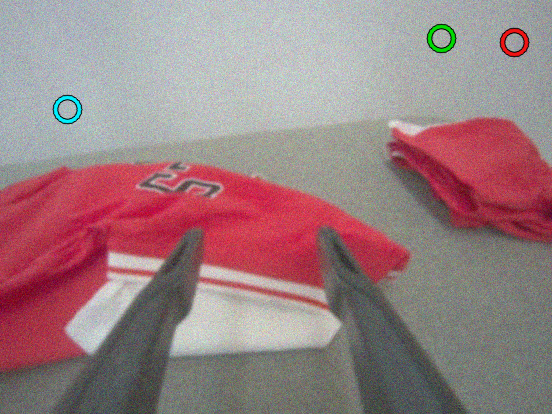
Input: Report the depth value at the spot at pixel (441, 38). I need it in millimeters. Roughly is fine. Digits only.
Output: 551
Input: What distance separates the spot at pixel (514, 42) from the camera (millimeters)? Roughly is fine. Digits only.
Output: 561
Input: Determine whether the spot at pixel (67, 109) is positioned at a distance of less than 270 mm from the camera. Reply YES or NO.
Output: NO
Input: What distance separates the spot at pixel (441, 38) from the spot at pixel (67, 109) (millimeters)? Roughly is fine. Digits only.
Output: 749
